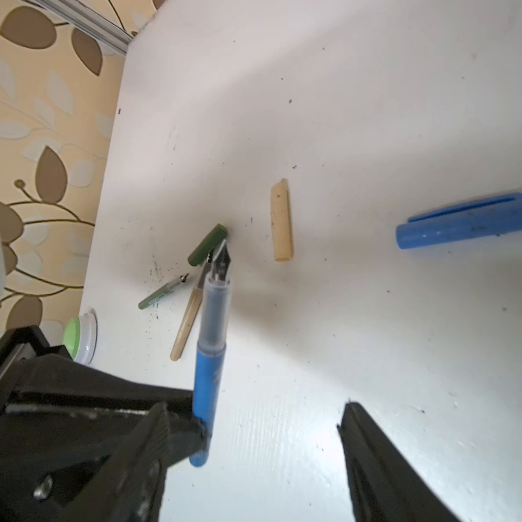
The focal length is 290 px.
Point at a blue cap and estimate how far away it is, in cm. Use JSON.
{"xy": [508, 212], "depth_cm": 12.7}
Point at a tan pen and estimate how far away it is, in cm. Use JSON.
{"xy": [177, 354], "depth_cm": 31.0}
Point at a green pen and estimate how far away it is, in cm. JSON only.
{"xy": [168, 287], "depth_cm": 33.5}
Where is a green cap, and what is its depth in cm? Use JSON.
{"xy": [218, 234], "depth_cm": 28.3}
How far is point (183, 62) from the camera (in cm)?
42.3
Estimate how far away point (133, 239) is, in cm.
45.9
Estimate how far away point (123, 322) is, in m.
0.440
